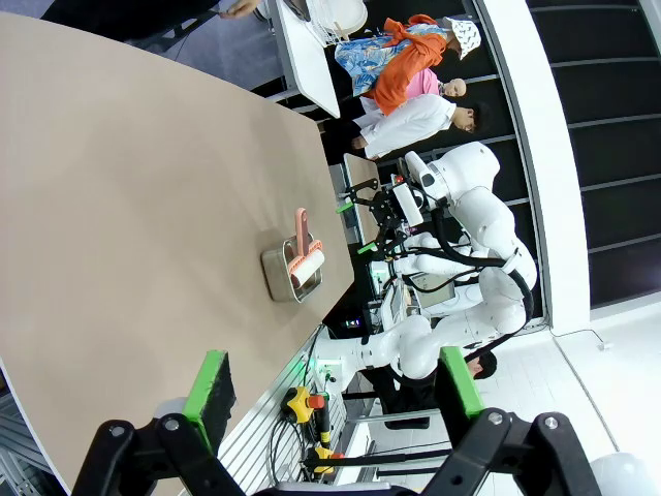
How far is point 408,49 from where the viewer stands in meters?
1.806

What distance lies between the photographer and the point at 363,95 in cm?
209.5

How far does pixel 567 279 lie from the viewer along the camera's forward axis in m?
4.172

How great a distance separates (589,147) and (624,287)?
1.971m

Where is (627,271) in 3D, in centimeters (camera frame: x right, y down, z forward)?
(403.9, 23.5, 393.3)

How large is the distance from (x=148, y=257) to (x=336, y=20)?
168.7 cm

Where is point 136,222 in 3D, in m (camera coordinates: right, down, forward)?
(-0.241, -0.039, 0.429)

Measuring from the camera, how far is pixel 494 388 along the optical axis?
3741mm

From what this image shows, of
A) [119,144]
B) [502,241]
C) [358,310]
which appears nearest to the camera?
[119,144]

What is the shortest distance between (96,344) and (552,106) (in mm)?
4991

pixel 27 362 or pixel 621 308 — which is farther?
pixel 621 308

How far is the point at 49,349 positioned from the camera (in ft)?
0.913

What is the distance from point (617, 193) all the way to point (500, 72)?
7.132 ft

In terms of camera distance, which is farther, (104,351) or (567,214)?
(567,214)

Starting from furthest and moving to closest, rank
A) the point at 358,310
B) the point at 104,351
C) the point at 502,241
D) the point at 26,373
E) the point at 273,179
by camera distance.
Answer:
the point at 358,310
the point at 273,179
the point at 502,241
the point at 104,351
the point at 26,373

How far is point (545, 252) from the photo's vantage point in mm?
4249

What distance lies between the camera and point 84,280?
0.338 m

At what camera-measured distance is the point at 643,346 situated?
10.465ft

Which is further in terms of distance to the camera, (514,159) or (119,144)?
(514,159)

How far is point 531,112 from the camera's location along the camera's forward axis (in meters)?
3.924

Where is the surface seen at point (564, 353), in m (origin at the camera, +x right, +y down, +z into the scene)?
(2.841, 1.206, 3.797)

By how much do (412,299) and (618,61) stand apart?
4206mm

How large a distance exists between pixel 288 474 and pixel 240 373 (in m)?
0.515
